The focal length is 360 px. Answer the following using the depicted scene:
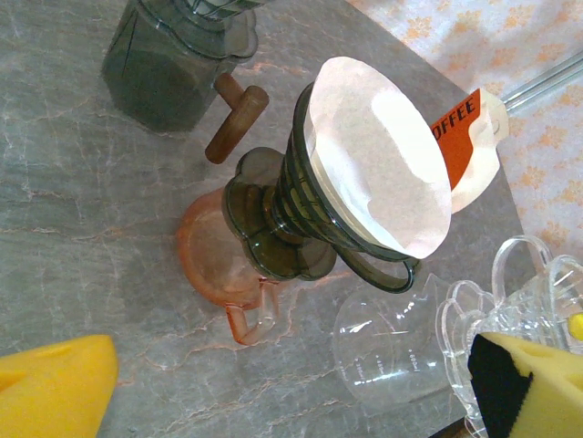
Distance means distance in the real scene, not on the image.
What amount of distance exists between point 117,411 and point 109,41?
0.975 feet

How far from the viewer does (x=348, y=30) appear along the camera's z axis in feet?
1.954

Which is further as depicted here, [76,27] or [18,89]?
[76,27]

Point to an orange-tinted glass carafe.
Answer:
[214, 265]

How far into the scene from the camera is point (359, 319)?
1.229ft

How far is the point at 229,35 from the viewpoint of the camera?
0.257m

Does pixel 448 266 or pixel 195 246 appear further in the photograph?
pixel 448 266

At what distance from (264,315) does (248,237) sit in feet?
0.176

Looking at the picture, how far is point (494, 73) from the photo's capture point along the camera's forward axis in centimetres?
80.8

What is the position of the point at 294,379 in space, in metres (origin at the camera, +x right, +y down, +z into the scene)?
(0.007, 0.136, 0.305)

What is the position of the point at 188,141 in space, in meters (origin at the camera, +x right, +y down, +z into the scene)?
(-0.090, -0.071, 0.327)

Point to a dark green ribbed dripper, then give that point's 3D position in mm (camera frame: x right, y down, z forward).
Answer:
(301, 220), at (8, 0, 190)

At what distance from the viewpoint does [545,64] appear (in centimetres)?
78.8

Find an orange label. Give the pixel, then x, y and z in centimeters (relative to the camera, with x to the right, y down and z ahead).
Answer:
(455, 146), at (24.5, -10.6, 51.7)

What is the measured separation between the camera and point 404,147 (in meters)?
0.209

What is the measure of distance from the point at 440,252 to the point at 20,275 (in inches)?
19.22

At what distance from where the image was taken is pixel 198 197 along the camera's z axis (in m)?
0.312

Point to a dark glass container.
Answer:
(168, 64)

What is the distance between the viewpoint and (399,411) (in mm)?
362

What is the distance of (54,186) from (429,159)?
24.9 centimetres

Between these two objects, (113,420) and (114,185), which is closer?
(113,420)
